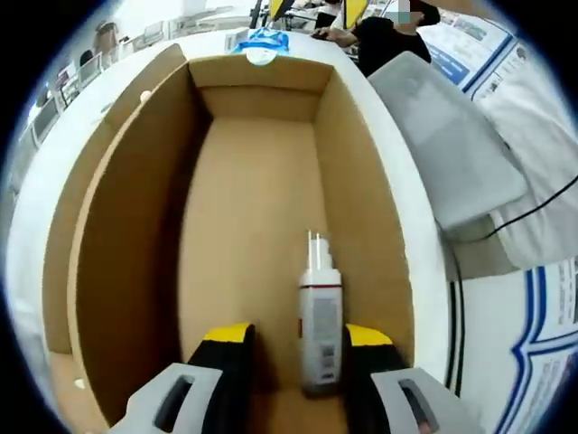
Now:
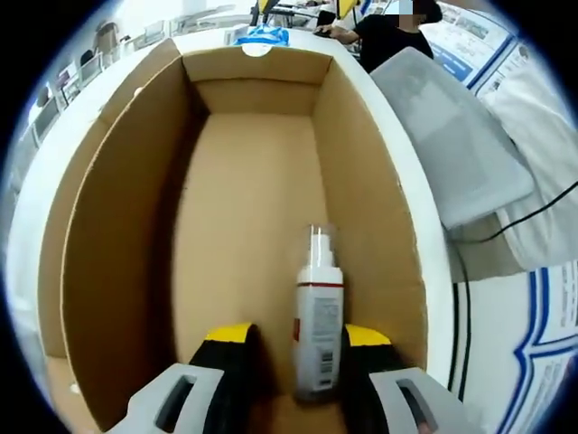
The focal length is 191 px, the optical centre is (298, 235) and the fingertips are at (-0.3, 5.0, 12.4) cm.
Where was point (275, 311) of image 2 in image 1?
[276, 311]
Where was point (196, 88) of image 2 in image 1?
[201, 93]
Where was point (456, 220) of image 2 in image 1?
[451, 221]
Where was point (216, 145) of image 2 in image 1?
[220, 149]
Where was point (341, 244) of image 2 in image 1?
[339, 247]
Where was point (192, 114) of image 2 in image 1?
[197, 119]
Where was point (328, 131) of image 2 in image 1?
[328, 138]
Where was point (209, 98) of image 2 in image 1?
[213, 103]
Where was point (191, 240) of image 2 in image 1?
[197, 243]
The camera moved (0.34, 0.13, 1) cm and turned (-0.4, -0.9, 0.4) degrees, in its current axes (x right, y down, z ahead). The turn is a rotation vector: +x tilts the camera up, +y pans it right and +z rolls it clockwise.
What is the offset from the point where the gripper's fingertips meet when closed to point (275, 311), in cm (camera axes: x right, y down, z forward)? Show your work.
Same point in image 1: (276, 311)
Lens distortion: small
With the camera's turn undone = (276, 311) rotated by (0.4, 0.9, -0.4) degrees = (280, 309)
Disparity in x = 280 - 275 = 5 px, too small to triangulate
Depth by eye ≈ 12.8 cm
Right of the camera ≈ -1.7 cm
Down from the camera ≈ 5.5 cm
From the fingertips = (right, down, depth) - fingertips = (-1.7, 5.5, 12.8) - (-0.3, 5.0, 12.4) = (-1.4, 0.5, 0.4) cm
Would the fingertips close on that exact spot? yes
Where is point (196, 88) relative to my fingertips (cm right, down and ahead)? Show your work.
Same point in image 1: (201, 93)
Lens distortion: too large to triangulate
Depth by eye ≈ 13.2 cm
Right of the camera ≈ -10.6 cm
Down from the camera ≈ -15.3 cm
From the fingertips = (right, down, depth) - fingertips = (-10.6, -15.3, 13.2) - (-0.3, 5.0, 12.4) = (-10.3, -20.3, 0.8) cm
Would the fingertips close on that exact spot? no
